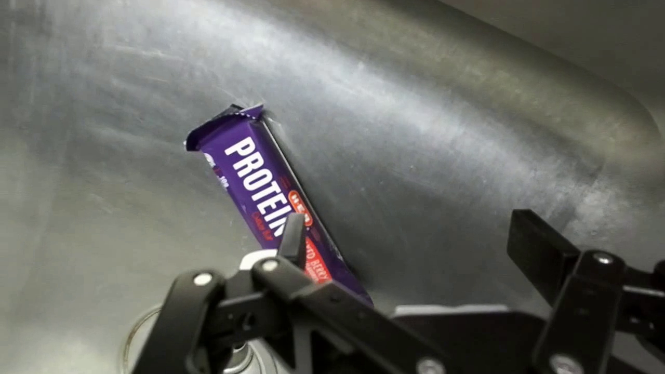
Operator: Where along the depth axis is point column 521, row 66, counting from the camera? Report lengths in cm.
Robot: I'd estimate 20 cm.
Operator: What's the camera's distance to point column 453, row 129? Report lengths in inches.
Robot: Close to 8 in.
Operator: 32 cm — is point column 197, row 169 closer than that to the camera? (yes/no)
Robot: Yes
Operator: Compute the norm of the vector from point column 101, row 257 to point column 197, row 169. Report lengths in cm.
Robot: I'd say 10 cm.
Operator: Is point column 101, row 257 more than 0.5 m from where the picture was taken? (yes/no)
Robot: No
